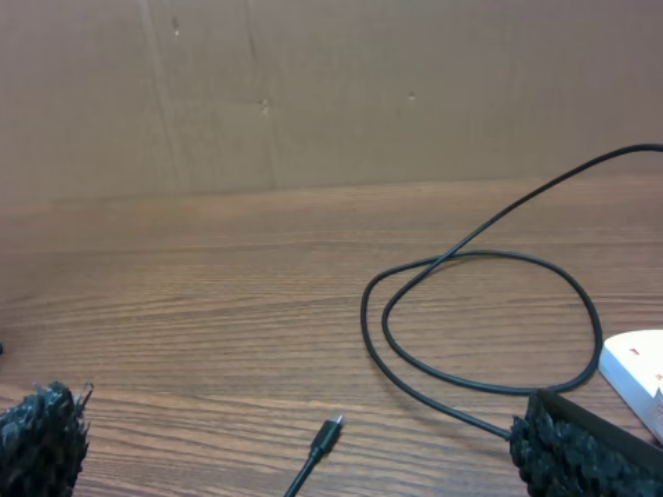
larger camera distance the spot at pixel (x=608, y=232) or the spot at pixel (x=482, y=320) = spot at pixel (x=608, y=232)
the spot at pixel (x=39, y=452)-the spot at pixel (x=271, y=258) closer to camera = spot at pixel (x=39, y=452)
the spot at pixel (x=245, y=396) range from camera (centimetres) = 32.3
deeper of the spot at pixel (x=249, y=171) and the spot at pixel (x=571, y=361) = spot at pixel (x=249, y=171)
